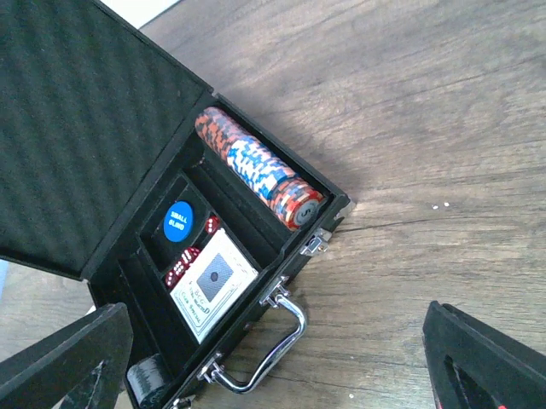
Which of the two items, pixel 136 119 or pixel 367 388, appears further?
pixel 136 119

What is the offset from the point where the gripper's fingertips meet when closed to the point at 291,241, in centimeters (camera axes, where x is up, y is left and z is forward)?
(0.5, -1.4, 17.3)

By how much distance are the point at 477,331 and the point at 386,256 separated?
19.6 cm

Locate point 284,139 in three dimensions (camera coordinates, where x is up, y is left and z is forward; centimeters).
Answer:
(6.8, -1.4, 34.6)

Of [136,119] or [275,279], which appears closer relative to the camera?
[275,279]

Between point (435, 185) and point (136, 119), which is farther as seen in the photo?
point (136, 119)

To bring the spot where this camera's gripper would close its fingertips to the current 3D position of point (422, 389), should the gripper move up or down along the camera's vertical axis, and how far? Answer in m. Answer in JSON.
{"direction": "down", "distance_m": 0.094}

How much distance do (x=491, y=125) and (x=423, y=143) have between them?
48 mm

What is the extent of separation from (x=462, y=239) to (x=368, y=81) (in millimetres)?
164

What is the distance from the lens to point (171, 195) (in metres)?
0.397

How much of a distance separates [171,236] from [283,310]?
0.166 metres

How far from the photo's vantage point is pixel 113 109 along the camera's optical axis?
349 millimetres

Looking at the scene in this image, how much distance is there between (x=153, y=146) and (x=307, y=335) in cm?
26.4

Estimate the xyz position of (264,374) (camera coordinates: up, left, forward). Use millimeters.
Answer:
(-148, 6, 287)

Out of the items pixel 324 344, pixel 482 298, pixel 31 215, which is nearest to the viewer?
pixel 482 298

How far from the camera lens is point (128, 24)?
12.43 inches

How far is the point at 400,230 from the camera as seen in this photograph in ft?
0.858

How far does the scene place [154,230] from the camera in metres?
0.411

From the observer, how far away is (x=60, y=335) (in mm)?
72

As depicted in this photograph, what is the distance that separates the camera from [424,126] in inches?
10.64

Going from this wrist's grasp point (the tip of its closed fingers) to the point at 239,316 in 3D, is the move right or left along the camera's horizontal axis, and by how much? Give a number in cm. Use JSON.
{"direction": "left", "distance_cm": 2.9}

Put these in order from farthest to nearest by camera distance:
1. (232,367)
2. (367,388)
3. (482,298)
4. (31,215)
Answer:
(31,215)
(232,367)
(367,388)
(482,298)

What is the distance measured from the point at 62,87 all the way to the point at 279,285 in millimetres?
282

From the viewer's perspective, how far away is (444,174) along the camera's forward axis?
253 mm

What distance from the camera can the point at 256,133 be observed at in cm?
33.5

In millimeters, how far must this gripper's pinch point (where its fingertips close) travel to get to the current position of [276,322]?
219

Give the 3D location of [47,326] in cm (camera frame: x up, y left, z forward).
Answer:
(-19.1, 35.0, 51.4)
